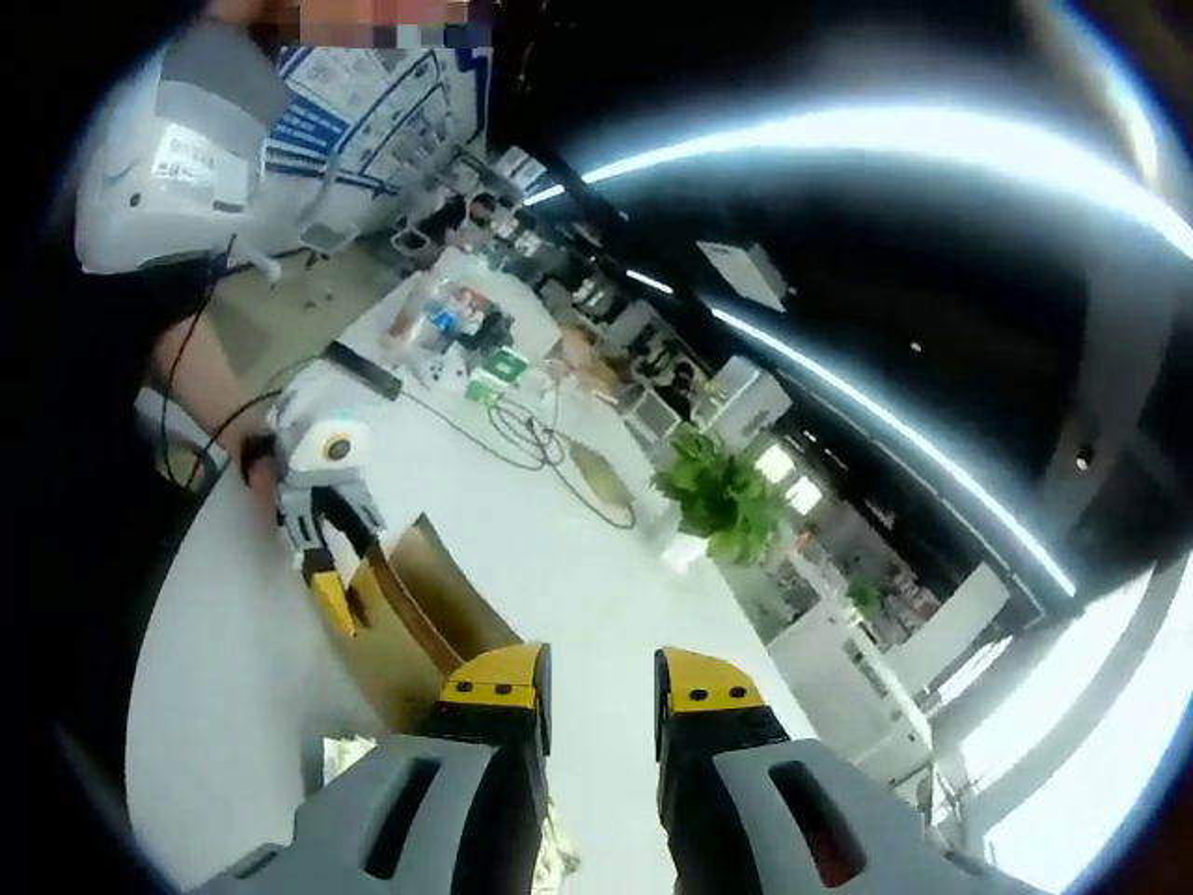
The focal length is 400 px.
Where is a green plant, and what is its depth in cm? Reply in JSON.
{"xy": [731, 508], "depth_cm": 81.2}
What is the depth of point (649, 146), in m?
2.77
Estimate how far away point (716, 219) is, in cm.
336.0
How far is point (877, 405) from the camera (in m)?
3.44
